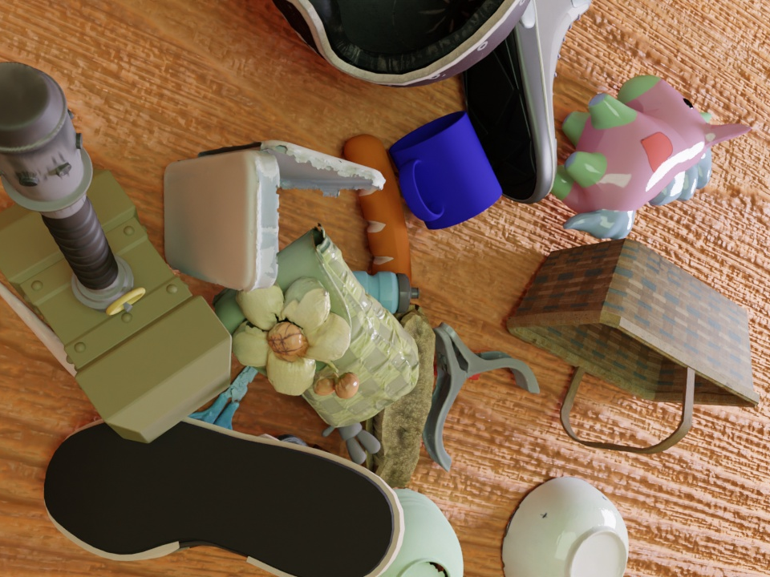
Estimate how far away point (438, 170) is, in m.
0.647
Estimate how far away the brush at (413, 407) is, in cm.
71.2
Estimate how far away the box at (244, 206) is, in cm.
55.7
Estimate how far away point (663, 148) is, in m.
0.716
